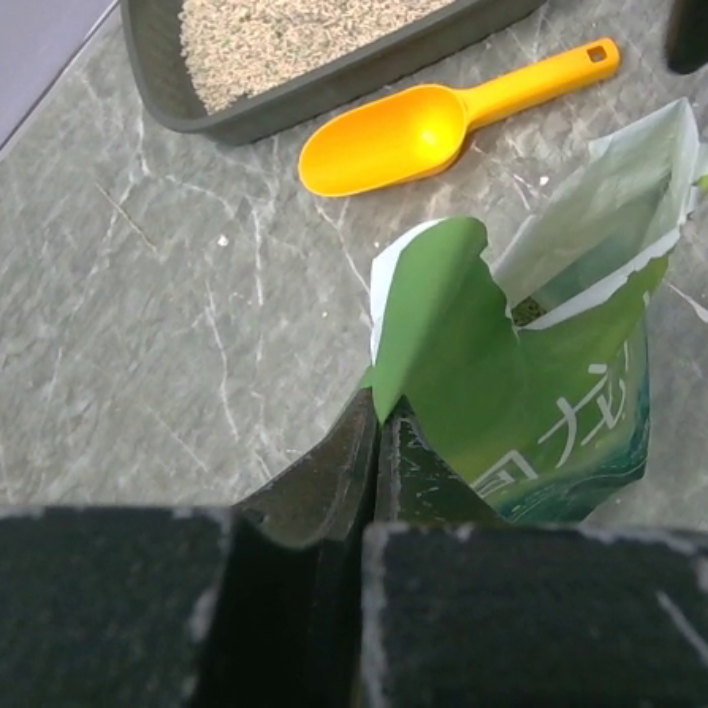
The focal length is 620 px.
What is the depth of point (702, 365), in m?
0.377
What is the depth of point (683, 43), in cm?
20.9
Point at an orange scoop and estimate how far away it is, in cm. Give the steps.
Location: (404, 137)
Edges: (300, 171), (619, 65)
Size in the image = √((619 - 300)² + (171 - 65)²) = 336 px
Real size ≈ 22.9 cm
Depth = focal length × real size / size in the image = 620 × 22.9 / 336 = 42.3 cm
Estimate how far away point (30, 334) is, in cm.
54.8
